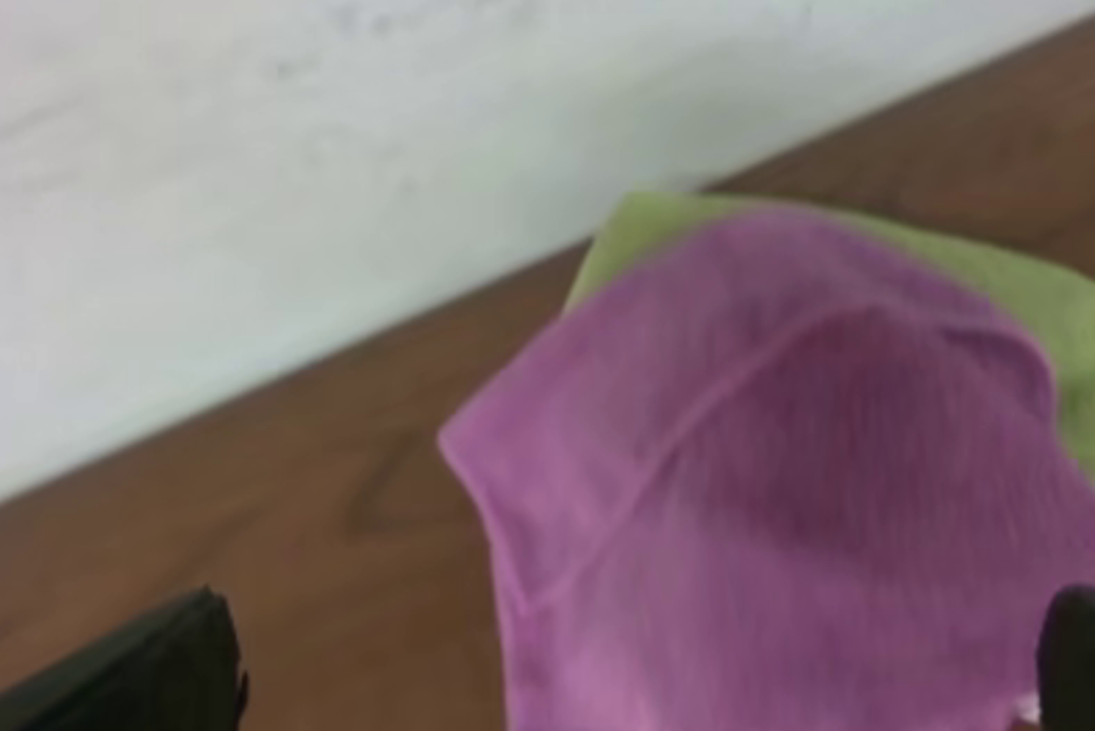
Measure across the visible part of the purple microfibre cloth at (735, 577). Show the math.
Physical span ≈ 21.6 cm
Edges: (509, 703), (1051, 402)
Span in the image = √((1051 - 509)² + (703 - 402)²) = 620 px
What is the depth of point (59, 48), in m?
0.329
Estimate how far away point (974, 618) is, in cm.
25.5
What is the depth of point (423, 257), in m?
0.451
